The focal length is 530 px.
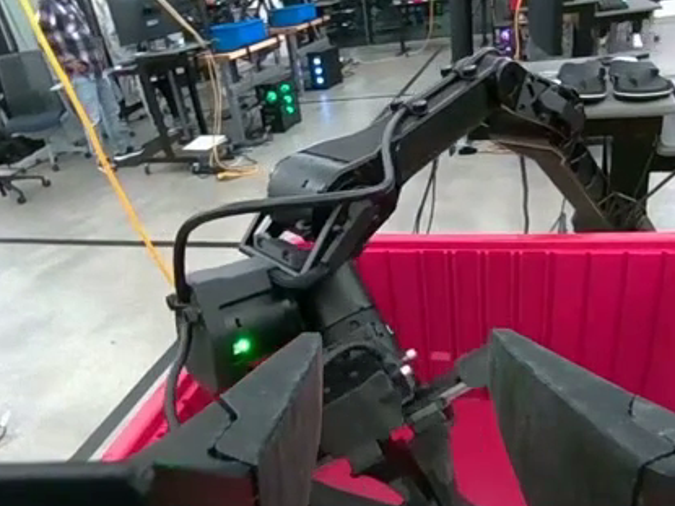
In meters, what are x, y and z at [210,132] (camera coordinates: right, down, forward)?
(-1.180, -1.122, 4.952)

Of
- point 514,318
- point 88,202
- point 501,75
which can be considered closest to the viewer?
point 501,75

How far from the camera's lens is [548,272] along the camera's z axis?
0.501 m

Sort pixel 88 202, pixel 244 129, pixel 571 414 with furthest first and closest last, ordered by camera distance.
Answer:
1. pixel 244 129
2. pixel 88 202
3. pixel 571 414

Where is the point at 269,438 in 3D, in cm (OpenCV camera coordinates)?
(-0.8, 2.3, 6.4)

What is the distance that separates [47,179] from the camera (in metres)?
4.667

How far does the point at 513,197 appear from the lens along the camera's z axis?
3139mm

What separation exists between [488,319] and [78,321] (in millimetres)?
2551

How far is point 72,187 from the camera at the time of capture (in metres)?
4.570

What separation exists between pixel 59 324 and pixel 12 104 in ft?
9.164

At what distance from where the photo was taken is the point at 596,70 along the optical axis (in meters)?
1.144

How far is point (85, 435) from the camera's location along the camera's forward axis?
1912 mm

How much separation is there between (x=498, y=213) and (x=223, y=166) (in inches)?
95.44

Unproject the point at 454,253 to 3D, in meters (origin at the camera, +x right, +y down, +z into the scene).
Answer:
(0.116, 0.000, 0.518)

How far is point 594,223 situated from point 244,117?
4.824m

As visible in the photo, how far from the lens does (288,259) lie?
1.100 feet

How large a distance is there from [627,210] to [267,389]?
68.0 cm

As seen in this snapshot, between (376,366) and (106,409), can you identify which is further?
(106,409)

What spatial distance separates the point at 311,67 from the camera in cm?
619.0

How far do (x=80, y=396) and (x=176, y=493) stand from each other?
2373mm

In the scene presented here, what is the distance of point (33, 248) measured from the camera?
3.535 m

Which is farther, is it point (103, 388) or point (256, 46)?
point (256, 46)

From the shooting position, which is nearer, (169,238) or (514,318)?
(514,318)
